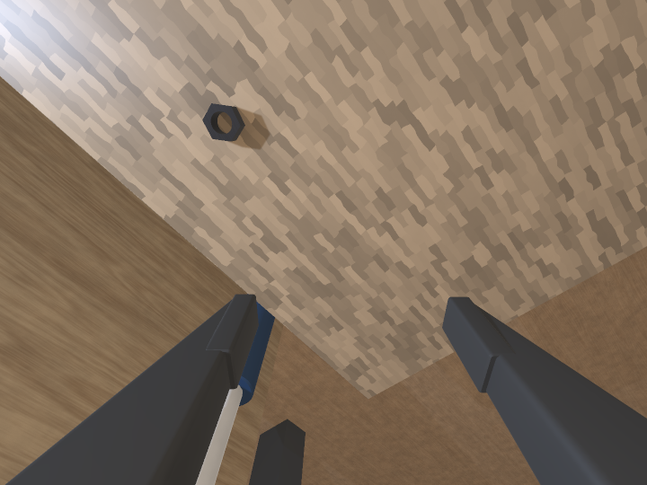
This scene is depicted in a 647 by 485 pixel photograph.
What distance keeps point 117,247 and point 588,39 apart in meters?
0.944

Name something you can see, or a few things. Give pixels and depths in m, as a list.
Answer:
- nut [214, 125]: 0.336 m

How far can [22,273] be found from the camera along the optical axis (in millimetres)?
528

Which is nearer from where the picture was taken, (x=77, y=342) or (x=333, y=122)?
(x=333, y=122)

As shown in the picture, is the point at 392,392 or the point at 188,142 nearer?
the point at 188,142

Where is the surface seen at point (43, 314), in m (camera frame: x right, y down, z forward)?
(-0.512, 0.132, 0.514)

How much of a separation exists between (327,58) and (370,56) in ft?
0.158

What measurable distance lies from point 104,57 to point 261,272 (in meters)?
0.320

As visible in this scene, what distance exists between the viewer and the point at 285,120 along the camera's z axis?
0.343m

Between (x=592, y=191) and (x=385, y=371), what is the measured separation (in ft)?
1.338

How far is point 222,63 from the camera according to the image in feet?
1.052

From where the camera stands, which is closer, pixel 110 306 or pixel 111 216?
pixel 110 306

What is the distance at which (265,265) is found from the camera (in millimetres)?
425

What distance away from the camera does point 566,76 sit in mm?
317

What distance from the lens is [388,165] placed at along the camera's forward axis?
361 millimetres

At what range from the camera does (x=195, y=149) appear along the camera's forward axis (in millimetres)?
359

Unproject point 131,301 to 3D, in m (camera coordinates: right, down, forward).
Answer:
(-0.452, 0.139, 0.661)

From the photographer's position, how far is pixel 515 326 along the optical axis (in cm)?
162.5
